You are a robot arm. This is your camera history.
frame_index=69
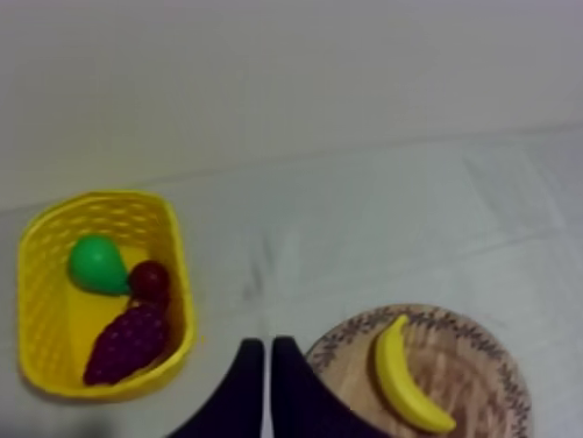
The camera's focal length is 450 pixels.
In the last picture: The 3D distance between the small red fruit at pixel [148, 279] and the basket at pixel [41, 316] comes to 137 millimetres.
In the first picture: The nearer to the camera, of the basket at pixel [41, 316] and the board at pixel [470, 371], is the basket.
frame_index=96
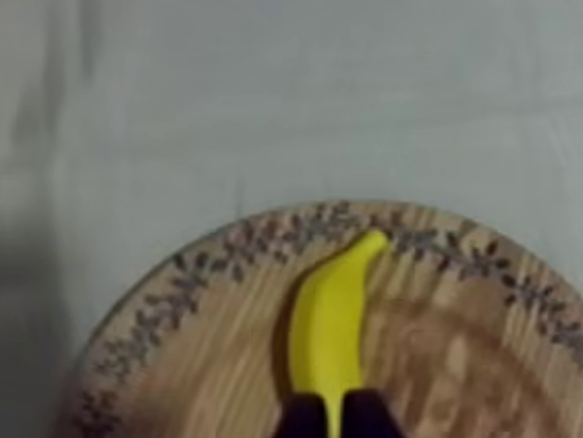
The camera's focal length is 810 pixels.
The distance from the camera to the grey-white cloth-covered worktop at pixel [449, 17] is 492 millimetres.
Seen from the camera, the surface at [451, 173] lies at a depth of 466 millimetres.
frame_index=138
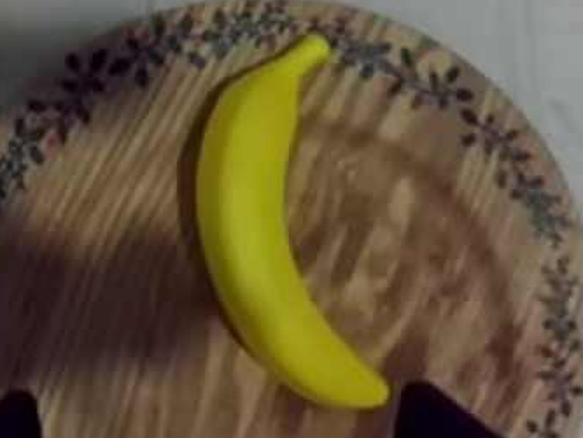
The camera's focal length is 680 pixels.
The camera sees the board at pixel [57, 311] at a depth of 282 millimetres.
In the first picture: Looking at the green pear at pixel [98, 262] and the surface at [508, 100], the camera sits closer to the green pear at pixel [98, 262].
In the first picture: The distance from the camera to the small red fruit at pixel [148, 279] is 516 millimetres.
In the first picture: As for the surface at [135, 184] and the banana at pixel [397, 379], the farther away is the surface at [135, 184].
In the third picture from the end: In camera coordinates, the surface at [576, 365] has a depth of 513 millimetres.
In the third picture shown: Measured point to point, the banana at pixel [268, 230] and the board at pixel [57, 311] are 99 millimetres apart.
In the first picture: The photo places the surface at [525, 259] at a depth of 608 millimetres.
